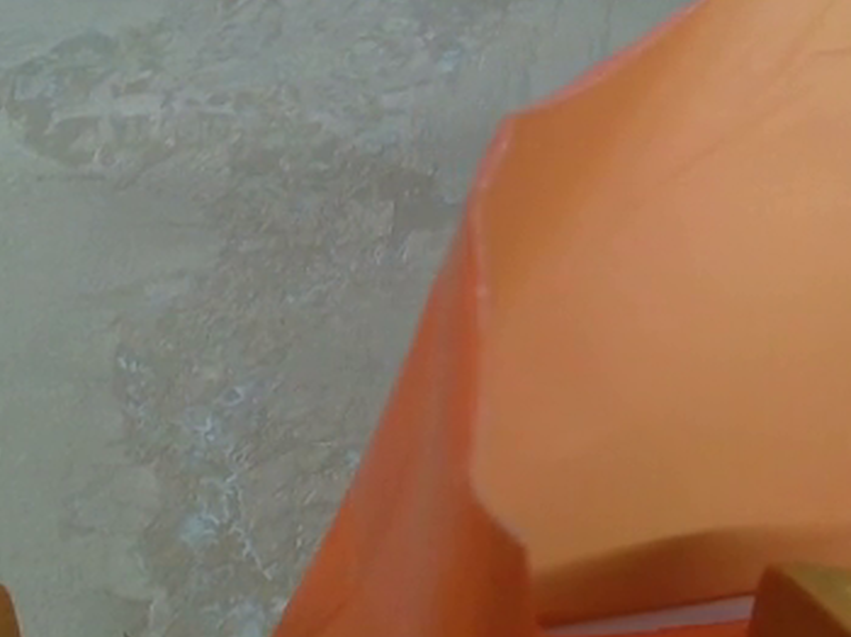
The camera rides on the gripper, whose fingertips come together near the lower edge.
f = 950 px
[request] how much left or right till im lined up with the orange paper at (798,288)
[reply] Right by 1.6 in
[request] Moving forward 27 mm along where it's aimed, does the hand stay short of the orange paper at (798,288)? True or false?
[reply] False
